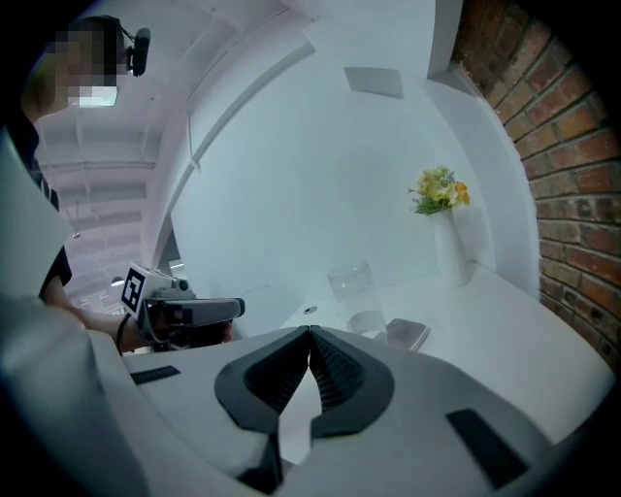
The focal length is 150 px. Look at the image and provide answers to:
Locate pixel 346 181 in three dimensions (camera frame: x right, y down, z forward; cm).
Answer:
(14.9, -28.4, 55.9)

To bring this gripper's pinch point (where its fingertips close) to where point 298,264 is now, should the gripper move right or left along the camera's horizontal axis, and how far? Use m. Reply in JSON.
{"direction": "left", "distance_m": 0.055}

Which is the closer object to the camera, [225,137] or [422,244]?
[422,244]

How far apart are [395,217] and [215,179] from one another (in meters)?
1.185

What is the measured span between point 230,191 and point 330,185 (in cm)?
68.6

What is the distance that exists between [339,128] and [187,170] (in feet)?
4.722

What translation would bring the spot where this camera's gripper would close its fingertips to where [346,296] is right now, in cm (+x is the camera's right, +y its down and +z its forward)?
(6.3, 1.8, 11.0)

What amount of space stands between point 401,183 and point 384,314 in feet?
1.528

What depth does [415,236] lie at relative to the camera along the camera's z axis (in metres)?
0.481

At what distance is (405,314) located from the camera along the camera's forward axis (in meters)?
0.356

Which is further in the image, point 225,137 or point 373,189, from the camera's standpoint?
point 225,137

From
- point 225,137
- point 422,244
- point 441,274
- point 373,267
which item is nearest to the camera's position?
point 441,274

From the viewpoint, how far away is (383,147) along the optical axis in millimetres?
464

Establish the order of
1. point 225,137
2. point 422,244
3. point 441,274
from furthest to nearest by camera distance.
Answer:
point 225,137
point 422,244
point 441,274

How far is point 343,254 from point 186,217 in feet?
5.246

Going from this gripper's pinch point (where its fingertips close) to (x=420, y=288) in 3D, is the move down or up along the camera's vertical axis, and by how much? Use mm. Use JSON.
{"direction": "down", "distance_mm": 81}

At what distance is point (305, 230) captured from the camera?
684 mm

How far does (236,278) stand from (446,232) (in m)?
1.181

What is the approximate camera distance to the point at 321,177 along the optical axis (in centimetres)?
60.0

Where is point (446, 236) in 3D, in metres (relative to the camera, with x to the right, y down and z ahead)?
(0.387, -0.040, 0.327)

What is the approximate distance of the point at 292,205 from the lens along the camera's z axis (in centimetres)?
68.6

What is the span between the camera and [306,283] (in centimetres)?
74.3

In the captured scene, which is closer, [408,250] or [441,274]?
[441,274]

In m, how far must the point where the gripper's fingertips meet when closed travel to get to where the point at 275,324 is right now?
0.968

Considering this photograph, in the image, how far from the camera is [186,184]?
115.4 centimetres

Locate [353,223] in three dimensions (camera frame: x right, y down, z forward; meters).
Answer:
(0.177, -0.109, 0.583)

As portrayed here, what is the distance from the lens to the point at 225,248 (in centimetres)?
99.3
